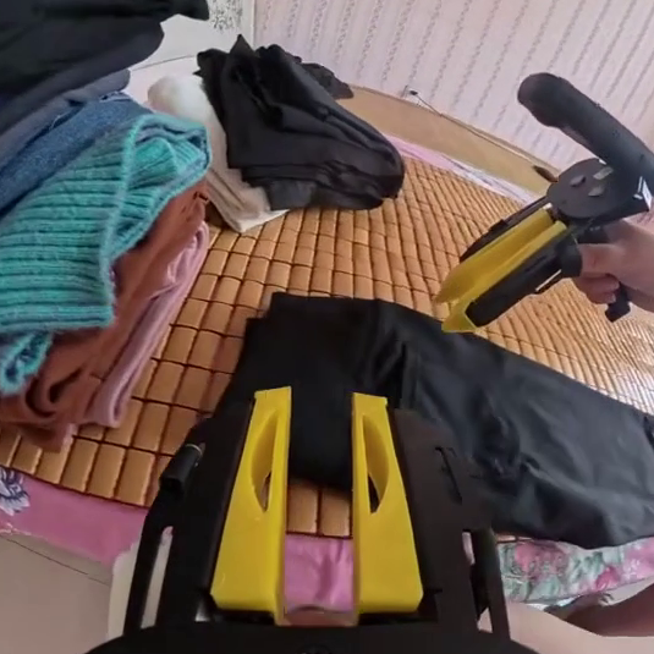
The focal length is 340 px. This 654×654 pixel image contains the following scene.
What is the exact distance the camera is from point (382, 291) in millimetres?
426

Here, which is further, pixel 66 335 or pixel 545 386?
pixel 545 386

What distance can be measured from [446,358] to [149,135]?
12.66 inches

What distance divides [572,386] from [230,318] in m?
0.42

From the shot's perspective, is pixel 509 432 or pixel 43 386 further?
pixel 509 432

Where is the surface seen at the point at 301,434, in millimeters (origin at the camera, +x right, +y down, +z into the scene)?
(-19, 80, 248)

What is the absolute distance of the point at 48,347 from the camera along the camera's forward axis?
0.535 feet

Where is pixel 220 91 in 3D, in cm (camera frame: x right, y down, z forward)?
(-15.2, -35.4, 43.7)

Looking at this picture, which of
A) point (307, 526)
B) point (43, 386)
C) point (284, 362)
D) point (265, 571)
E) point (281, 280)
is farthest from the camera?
point (281, 280)

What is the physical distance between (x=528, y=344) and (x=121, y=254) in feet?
1.56

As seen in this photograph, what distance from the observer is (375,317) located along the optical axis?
334 millimetres

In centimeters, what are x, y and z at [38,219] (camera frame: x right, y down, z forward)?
(-15.8, -6.8, 14.9)

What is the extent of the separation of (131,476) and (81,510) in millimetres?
52

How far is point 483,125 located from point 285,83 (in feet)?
5.08

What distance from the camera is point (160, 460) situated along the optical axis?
0.771 ft

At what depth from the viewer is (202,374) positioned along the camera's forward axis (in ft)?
0.97

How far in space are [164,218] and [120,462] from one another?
0.20m

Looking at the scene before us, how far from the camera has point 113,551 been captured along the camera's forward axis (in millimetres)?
190

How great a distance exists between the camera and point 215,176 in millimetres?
427

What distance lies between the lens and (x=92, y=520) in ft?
0.65

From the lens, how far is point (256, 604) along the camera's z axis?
5.1cm

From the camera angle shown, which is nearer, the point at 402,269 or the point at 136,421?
the point at 136,421

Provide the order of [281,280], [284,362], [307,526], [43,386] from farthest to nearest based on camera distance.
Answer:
[281,280]
[284,362]
[307,526]
[43,386]
